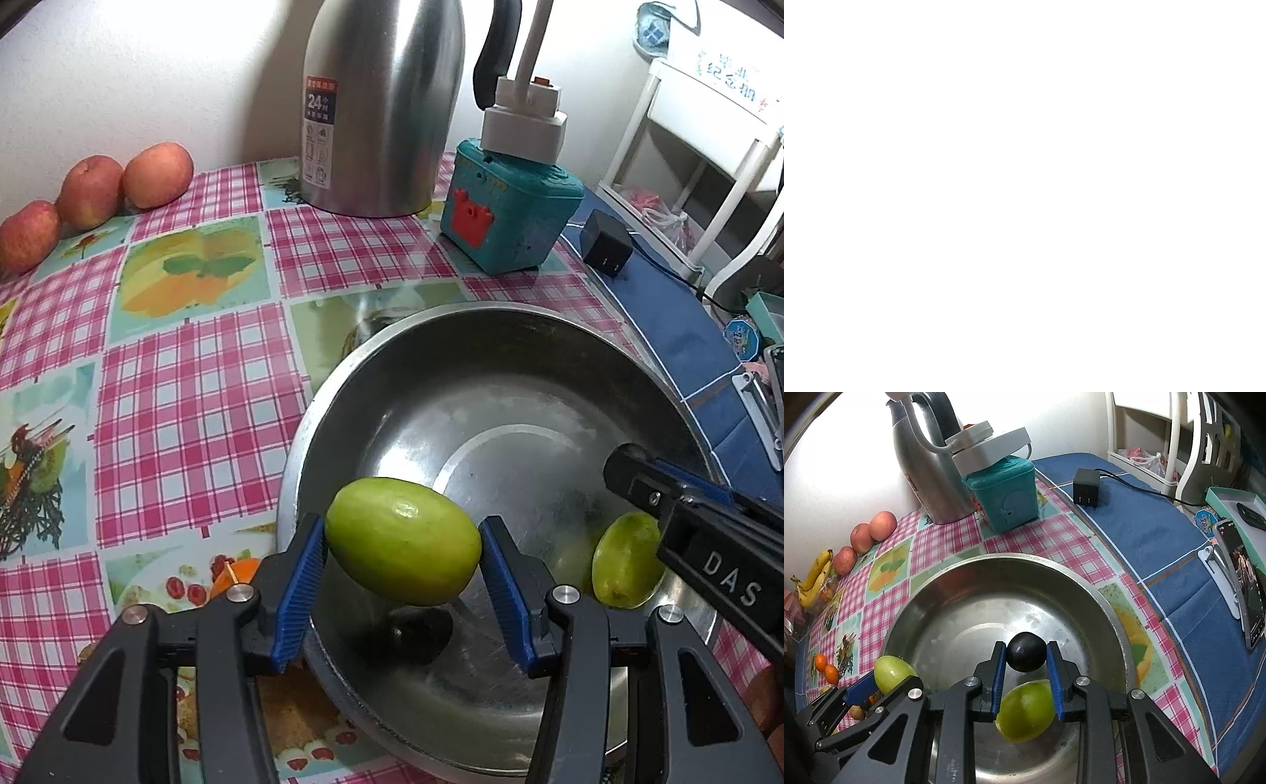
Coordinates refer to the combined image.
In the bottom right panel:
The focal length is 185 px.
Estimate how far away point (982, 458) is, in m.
0.148
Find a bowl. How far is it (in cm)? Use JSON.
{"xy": [971, 570], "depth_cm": 18.2}
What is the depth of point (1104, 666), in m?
0.126
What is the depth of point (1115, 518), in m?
0.220
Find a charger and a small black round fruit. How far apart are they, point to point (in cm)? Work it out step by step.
Charger: pixel (1086, 487), depth ≈ 21.4 cm
Small black round fruit: pixel (1026, 652), depth ≈ 11.6 cm
Offset in the image plane ≈ 20.9 cm
Depth offset = 21.4 - 11.6 = 9.8 cm
Straight-line distance = sqrt(offset in the image plane^2 + depth offset^2) = sqrt(20.9^2 + 9.8^2) = 23.1 cm
